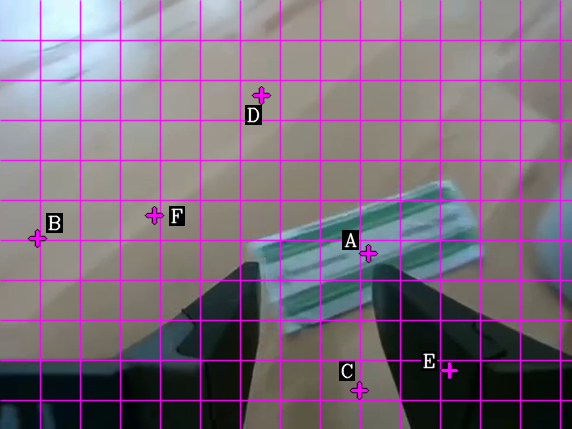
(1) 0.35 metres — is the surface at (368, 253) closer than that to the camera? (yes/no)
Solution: Yes
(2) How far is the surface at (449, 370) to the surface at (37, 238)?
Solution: 0.133 metres
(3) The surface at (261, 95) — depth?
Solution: 0.175 metres
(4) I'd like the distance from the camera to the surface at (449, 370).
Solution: 0.068 metres
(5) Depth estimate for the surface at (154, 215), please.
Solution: 0.142 metres
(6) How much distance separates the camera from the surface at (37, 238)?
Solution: 0.132 metres
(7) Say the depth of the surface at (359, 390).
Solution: 0.124 metres
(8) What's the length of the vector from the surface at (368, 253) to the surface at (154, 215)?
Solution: 0.081 metres
